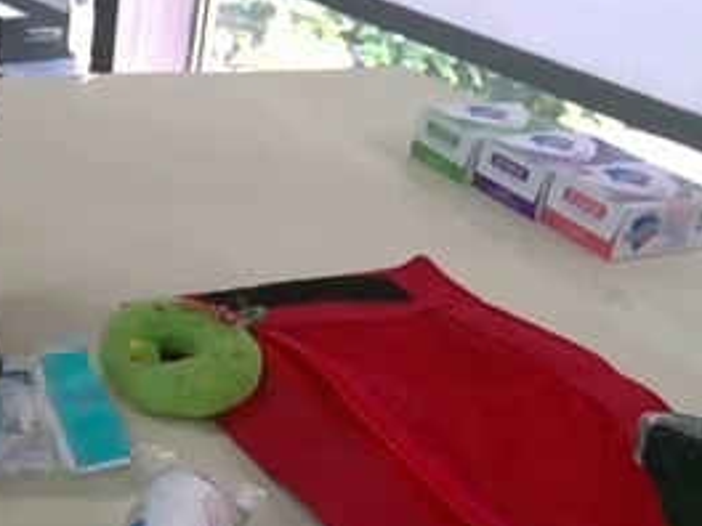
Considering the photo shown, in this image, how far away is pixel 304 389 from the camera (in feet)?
1.38

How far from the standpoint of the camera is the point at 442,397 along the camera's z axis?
433 millimetres

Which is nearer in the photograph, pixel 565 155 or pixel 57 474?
pixel 57 474

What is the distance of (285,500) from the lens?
37.1 centimetres

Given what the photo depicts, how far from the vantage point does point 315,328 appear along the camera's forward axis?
46.8 cm

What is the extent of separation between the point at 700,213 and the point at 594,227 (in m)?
0.07

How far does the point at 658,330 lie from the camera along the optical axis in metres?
0.56

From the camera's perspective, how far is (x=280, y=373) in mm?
427

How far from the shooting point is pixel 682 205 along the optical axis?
25.49 inches

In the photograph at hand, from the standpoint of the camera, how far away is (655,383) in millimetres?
502

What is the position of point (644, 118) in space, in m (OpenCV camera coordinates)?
(0.237, -0.115, 0.925)

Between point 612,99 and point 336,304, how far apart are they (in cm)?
52.5

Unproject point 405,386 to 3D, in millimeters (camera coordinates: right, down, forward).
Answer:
(22, 52, 437)

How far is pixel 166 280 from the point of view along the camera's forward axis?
0.50m

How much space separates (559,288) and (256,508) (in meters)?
0.27

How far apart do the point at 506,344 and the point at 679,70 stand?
0.50m

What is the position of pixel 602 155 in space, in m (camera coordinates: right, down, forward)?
(0.153, -0.064, 0.692)

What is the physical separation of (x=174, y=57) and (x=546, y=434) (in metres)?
1.12

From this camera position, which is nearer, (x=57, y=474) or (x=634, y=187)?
(x=57, y=474)

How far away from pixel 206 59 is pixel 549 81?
2.046ft
